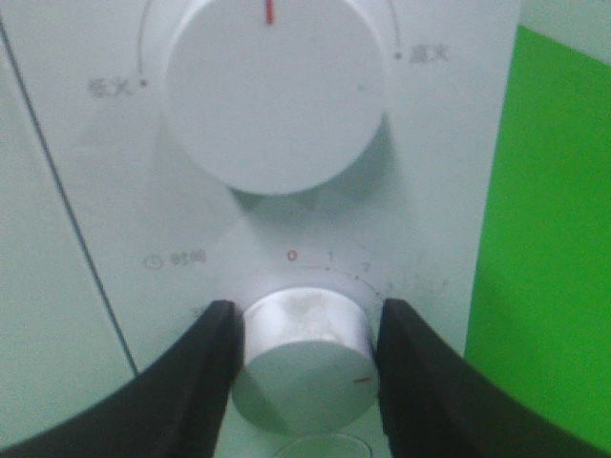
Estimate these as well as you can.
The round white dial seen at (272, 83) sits 68 millimetres from the gripper's fingertips.
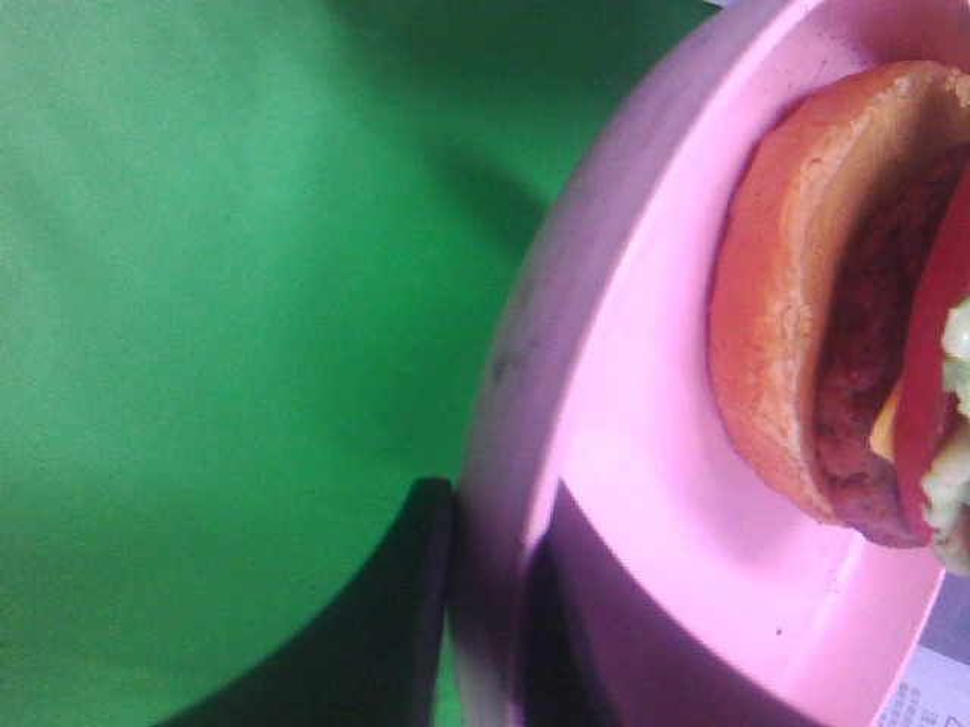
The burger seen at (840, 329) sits 79 millimetres from the gripper's fingertips.
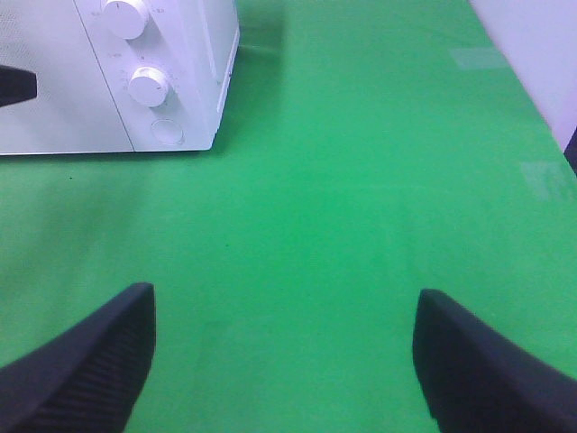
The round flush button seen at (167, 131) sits 423 millimetres from the gripper's fingertips.
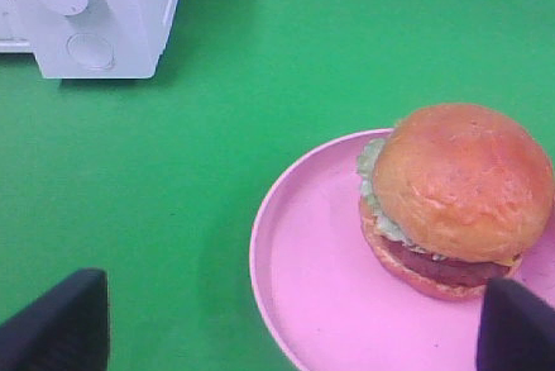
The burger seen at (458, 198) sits 226 millimetres from the gripper's fingertips.
